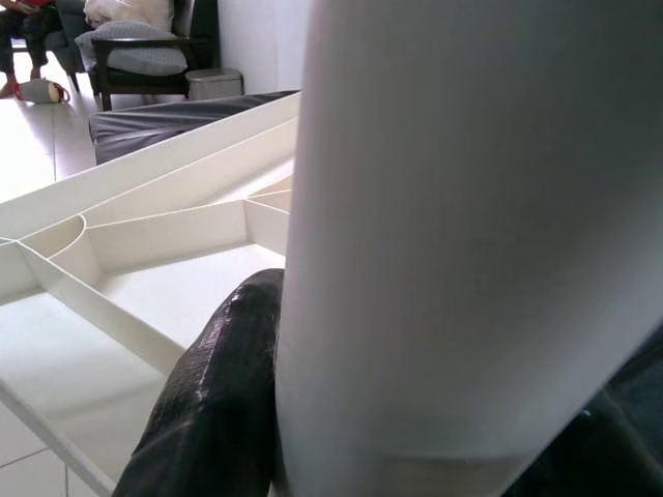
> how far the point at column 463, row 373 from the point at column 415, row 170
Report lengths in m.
roughly 0.028 m
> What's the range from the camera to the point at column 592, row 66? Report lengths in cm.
About 4.1 cm.
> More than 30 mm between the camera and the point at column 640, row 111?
yes
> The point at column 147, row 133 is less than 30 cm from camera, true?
no
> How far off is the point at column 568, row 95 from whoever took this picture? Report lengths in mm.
Maybe 42 mm.
